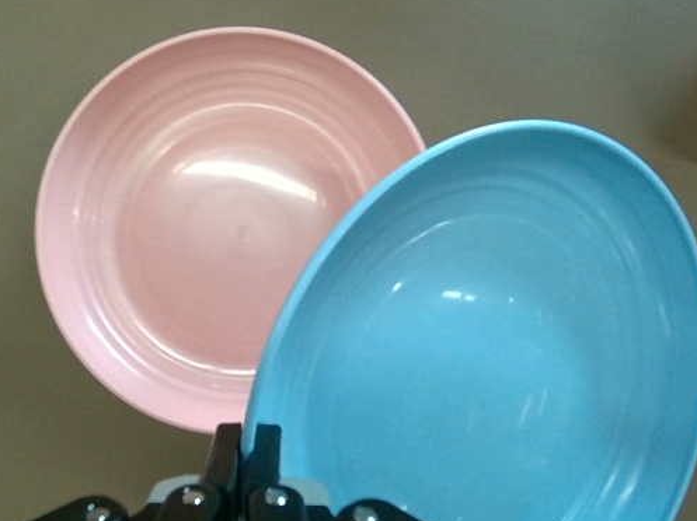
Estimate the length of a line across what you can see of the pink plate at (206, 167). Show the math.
Real span: about 19.7 cm
Edge pixels: (89, 368), (308, 39)
Span in pixels = sqrt((308 - 89)^2 + (368 - 39)^2) = 395 px
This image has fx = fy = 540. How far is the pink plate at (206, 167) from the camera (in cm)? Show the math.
Distance = focal length * real span / span in pixels = 540 * 19.7 / 395 = 26.9 cm
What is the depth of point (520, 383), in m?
0.18
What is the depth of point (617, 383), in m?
0.19
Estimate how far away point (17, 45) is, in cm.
30.8
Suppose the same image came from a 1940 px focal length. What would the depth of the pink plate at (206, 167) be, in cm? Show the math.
Distance = focal length * real span / span in pixels = 1940 * 19.7 / 395 = 96.8 cm
